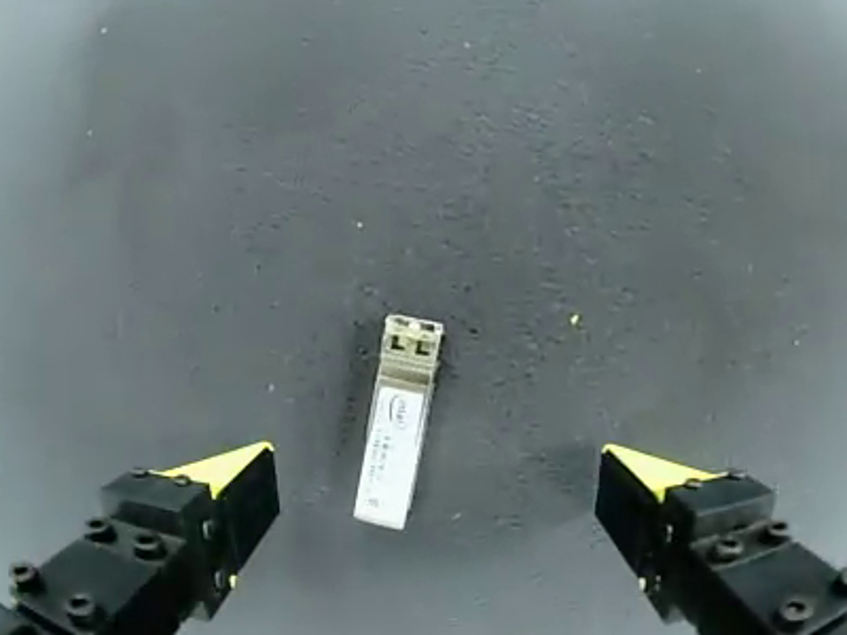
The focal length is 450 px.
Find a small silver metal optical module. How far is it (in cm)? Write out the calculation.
Pixel: (399, 451)
Edge pixels: (368, 417), (427, 427)
Size in pixels = sqrt((427 - 368)^2 + (427 - 417)^2) = 60 px
Actual size: about 1.5 cm
Depth = focal length * actual size / size in pixels = 450 * 1.5 / 60 = 11.2 cm
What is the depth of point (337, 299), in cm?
11.5
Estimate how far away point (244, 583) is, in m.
0.111
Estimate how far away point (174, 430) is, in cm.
11.6
